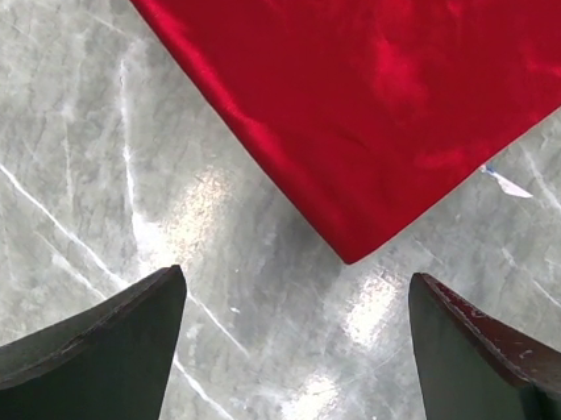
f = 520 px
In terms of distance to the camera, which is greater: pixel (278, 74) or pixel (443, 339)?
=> pixel (278, 74)
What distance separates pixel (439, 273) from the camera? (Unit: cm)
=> approximately 25.6 cm
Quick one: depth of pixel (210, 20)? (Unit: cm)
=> approximately 24.9 cm
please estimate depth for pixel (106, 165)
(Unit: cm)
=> approximately 25.6 cm
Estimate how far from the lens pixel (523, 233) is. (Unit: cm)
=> approximately 25.5 cm
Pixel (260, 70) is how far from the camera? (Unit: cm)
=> approximately 25.0 cm
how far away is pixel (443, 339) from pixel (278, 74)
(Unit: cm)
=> approximately 17.2 cm
